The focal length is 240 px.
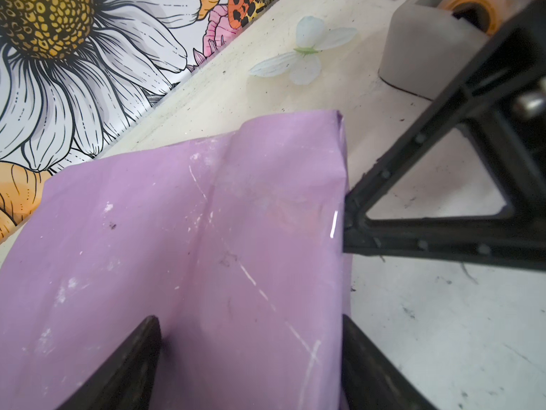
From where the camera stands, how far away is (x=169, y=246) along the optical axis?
0.355 feet

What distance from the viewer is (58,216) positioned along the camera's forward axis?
137mm

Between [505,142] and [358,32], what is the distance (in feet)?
0.786

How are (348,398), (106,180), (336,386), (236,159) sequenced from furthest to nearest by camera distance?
(106,180) → (236,159) → (348,398) → (336,386)

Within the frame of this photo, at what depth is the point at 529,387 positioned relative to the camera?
12.3 centimetres

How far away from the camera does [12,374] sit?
100 mm

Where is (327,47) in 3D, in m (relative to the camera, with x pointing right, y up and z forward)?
(0.057, 0.159, 0.259)

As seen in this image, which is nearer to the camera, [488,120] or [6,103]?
[488,120]

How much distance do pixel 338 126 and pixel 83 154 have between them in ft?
1.181

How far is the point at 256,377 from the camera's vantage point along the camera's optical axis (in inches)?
2.74

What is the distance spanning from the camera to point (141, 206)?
120 millimetres

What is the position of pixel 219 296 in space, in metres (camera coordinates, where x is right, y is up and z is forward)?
(-0.020, -0.030, 0.085)

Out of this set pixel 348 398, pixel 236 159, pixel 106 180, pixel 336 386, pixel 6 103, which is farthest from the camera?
pixel 6 103

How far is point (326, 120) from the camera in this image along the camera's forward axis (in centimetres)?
10.5

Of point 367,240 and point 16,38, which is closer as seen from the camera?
point 367,240

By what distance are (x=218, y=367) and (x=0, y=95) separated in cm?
34.8

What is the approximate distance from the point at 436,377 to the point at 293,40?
308 mm

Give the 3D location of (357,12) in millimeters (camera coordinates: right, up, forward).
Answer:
(93, 201, 270)

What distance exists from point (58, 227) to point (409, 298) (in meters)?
0.210

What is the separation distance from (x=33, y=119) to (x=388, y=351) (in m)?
0.399

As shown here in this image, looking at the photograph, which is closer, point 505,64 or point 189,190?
point 505,64

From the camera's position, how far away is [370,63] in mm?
232

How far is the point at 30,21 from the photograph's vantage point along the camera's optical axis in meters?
0.207
